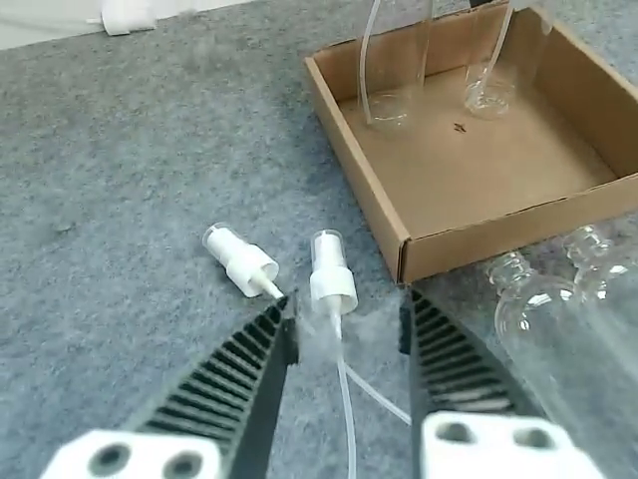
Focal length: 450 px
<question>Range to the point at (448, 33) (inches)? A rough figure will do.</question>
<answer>~12 inches</answer>
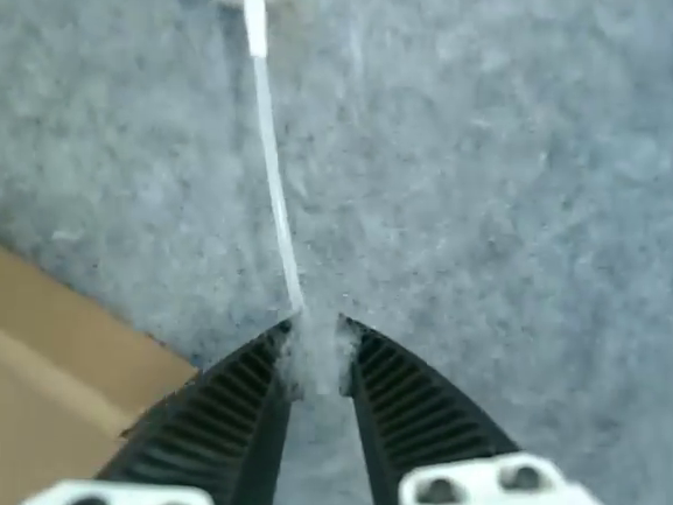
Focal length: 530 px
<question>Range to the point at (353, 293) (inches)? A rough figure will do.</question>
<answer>~6 inches</answer>
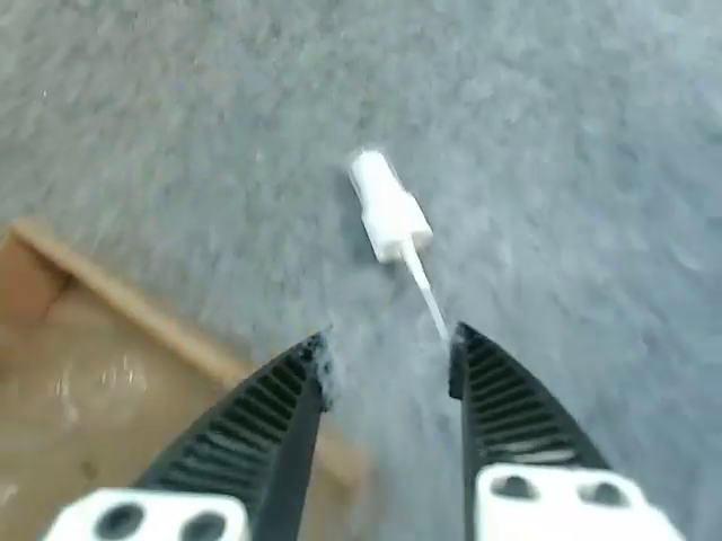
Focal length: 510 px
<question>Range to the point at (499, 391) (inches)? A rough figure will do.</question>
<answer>~4 inches</answer>
